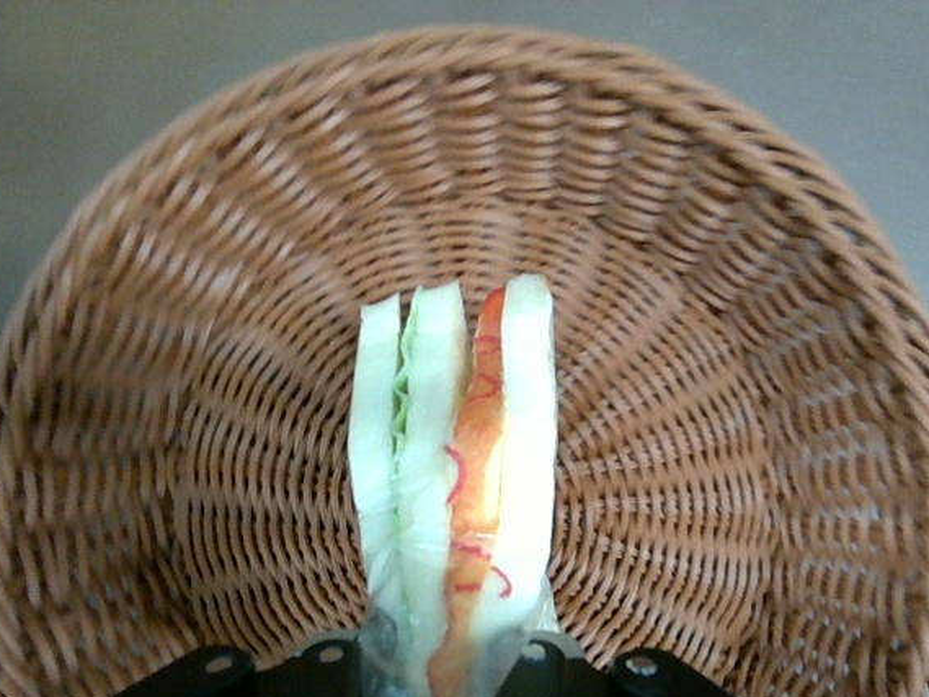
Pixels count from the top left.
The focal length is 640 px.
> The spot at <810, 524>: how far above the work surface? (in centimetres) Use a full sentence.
The spot at <810, 524> is 2.6 centimetres above the work surface.
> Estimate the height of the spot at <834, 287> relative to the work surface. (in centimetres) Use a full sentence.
Measured up from the work surface, the spot at <834, 287> is at 5.2 centimetres.
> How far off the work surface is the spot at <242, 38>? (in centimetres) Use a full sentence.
Relative to the work surface, the height of the spot at <242, 38> is 0.0 centimetres.
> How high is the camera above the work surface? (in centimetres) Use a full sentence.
The lens's height over the work surface is 23.7 centimetres.
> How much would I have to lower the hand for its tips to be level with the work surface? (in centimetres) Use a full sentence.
The tool tip's height over the work surface is 7.5 centimetres.
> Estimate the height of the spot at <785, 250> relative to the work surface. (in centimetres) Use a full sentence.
The spot at <785, 250> is 4.6 centimetres above the work surface.
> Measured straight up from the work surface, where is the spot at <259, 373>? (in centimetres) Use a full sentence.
The spot at <259, 373> is 1.5 centimetres above the work surface.
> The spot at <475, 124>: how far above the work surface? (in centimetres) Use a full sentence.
The spot at <475, 124> is 4.0 centimetres above the work surface.
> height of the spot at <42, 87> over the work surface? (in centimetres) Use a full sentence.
Measured up from the work surface, the spot at <42, 87> is at 0.0 centimetres.
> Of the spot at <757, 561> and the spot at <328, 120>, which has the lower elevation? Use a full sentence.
Of the spot at <757, 561> and the spot at <328, 120>, the spot at <757, 561> is lower.
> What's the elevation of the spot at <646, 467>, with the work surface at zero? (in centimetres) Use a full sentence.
Measured up from the work surface, the spot at <646, 467> is at 2.1 centimetres.
